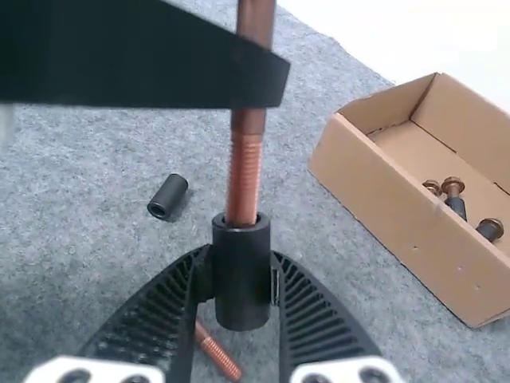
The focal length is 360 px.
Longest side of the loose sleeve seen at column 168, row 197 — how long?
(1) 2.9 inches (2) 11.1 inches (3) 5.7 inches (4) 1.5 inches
4
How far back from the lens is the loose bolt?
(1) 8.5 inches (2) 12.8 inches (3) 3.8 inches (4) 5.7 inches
1
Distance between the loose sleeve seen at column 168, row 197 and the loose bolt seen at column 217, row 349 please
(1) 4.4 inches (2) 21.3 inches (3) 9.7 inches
1
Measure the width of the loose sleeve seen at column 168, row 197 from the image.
0.7 inches.
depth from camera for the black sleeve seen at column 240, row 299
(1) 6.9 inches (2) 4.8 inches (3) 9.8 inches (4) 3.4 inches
2
